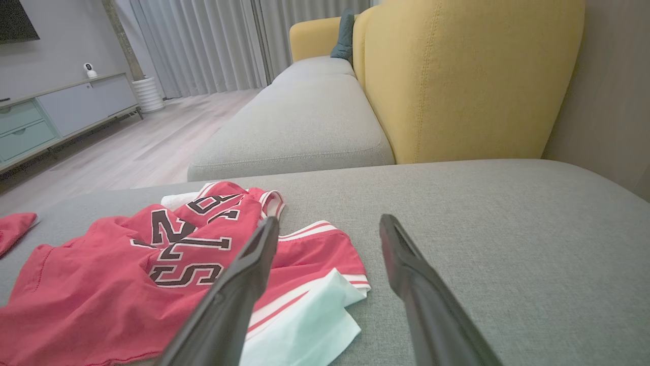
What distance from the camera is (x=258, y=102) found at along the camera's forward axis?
104.4cm

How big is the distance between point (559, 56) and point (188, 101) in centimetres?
383.9

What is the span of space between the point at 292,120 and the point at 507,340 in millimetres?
699

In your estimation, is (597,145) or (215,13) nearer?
(597,145)

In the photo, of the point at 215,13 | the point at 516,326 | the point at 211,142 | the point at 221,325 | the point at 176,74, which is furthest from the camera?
the point at 176,74

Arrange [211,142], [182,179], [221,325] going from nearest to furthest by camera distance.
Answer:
[221,325]
[211,142]
[182,179]

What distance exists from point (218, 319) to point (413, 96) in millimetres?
558

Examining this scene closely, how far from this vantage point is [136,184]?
135.3cm

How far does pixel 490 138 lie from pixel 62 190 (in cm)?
212.8

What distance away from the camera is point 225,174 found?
0.637 meters

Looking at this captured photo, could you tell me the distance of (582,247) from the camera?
0.248m

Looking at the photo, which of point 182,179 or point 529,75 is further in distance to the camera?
point 182,179

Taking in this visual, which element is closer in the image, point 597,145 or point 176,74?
point 597,145

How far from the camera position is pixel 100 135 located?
7.767ft

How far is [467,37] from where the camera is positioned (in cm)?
41.9

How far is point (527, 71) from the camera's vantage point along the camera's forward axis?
437mm

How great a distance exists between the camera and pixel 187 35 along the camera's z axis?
10.439 feet

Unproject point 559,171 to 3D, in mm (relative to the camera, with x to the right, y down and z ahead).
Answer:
(381, -53, 392)

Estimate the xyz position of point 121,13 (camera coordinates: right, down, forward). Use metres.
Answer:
(-2.394, -2.229, 2.776)

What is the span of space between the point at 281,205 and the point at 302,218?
0.043 meters

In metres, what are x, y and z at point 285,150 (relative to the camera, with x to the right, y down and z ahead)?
(-0.102, -0.134, 0.634)

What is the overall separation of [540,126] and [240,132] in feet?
2.372

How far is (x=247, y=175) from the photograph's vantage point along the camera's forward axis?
25.09 inches
